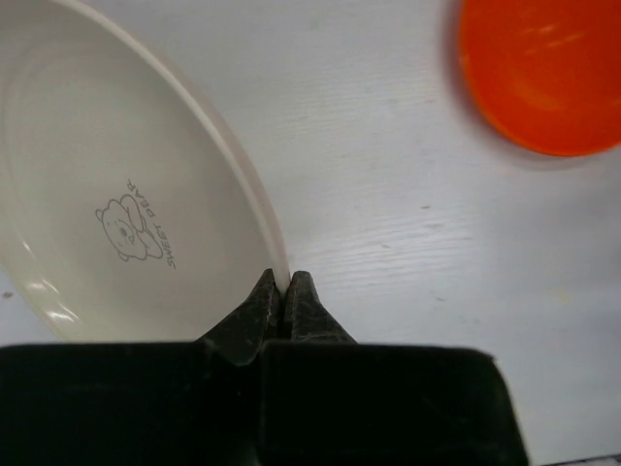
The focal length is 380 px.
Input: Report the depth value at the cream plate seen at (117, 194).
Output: 6.5 in
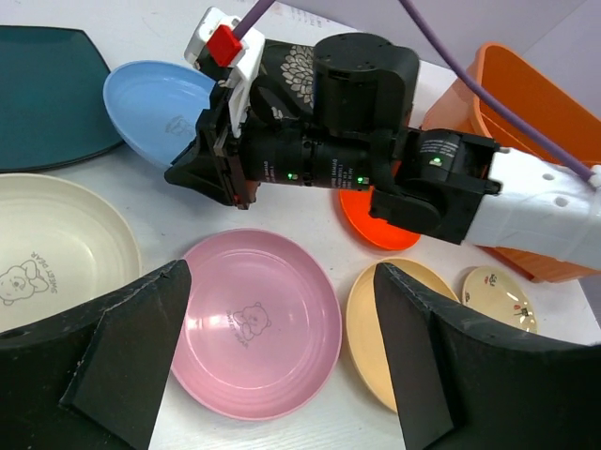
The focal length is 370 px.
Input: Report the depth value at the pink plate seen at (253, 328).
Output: 15.9 in
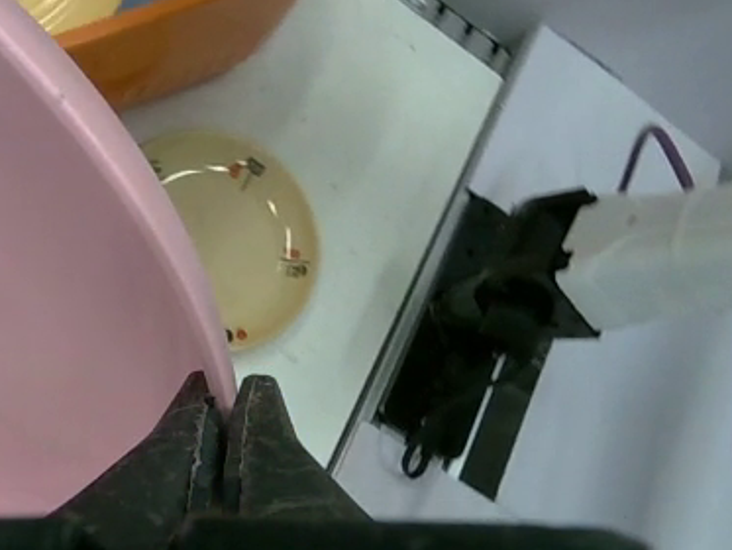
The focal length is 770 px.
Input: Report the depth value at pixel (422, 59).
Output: 25.2 in
